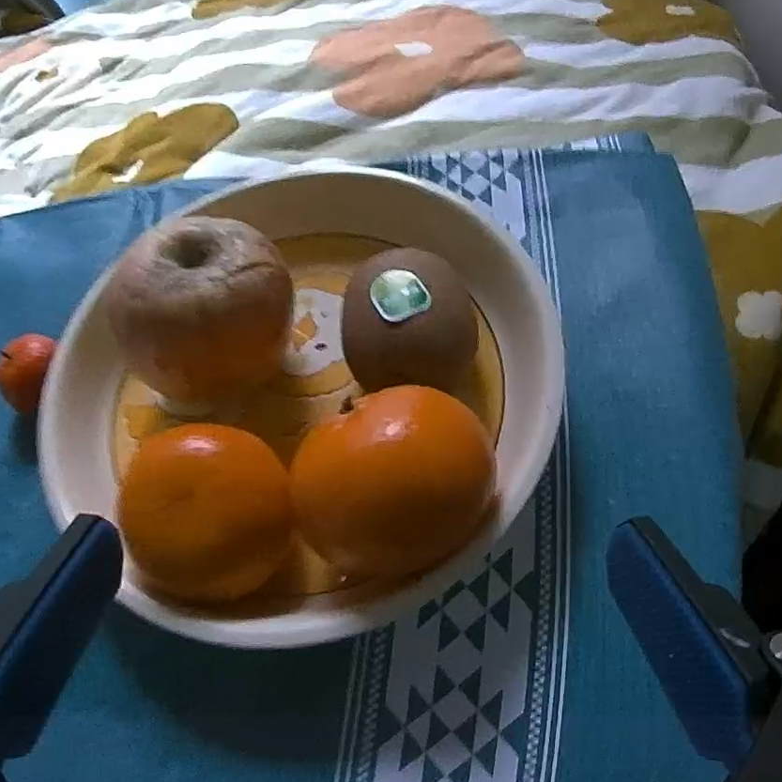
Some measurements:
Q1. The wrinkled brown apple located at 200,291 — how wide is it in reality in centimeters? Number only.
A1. 6.5

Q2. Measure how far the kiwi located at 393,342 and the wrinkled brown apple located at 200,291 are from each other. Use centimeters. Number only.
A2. 6.5

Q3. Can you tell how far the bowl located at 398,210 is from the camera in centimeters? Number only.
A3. 24.5

